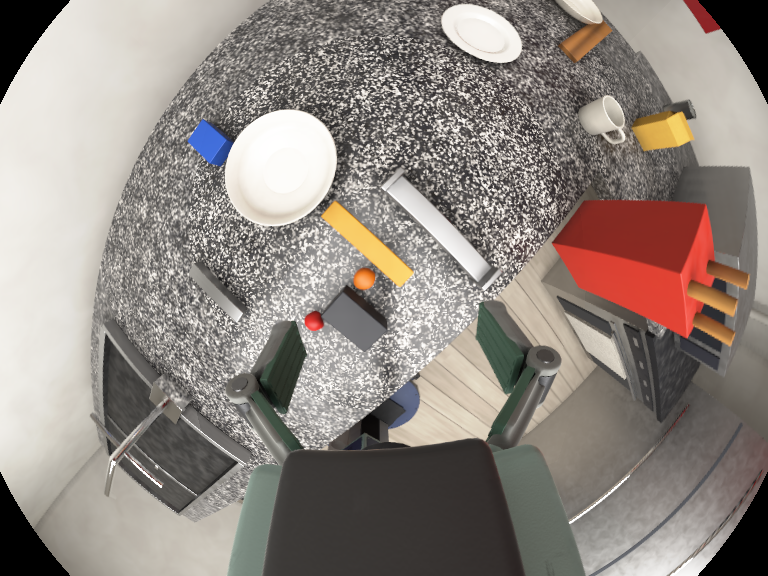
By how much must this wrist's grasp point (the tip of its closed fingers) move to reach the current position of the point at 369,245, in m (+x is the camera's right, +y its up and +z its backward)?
(-0.026, 0.092, -0.283)

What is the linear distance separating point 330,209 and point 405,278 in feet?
0.559

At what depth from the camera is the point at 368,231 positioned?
1.351ft

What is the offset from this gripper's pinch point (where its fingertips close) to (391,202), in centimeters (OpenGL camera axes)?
(1.0, 16.8, -28.7)

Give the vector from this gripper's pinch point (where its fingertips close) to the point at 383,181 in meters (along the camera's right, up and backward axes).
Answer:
(-0.003, 0.204, -0.277)

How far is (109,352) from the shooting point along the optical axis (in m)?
0.479

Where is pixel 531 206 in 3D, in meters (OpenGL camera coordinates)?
(0.286, 0.158, -0.423)

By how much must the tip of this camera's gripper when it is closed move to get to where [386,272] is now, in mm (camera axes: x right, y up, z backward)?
(2, 48, -295)

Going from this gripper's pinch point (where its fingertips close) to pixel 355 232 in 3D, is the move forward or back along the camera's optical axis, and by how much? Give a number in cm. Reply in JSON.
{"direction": "forward", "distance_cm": 27.7}

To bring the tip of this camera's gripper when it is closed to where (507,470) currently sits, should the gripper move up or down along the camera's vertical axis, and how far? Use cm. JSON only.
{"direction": "down", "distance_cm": 1.7}

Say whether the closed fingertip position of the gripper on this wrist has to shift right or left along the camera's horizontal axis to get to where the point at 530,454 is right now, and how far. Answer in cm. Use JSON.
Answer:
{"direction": "right", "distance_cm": 3.0}

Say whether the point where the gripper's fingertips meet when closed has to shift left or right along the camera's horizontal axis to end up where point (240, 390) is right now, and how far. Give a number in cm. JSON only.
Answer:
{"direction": "left", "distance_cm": 5.9}

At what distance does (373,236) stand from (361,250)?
30mm

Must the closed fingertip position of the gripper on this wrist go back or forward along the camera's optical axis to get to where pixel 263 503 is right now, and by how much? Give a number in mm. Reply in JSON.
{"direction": "back", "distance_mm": 97}

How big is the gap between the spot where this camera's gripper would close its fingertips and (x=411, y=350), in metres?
0.375

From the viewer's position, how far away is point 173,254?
430 mm

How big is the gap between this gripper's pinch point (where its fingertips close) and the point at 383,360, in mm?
382

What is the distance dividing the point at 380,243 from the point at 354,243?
43mm

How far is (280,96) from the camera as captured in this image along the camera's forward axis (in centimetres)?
36.1

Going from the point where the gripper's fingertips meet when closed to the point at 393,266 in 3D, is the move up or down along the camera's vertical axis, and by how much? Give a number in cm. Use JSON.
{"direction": "up", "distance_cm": 5.8}
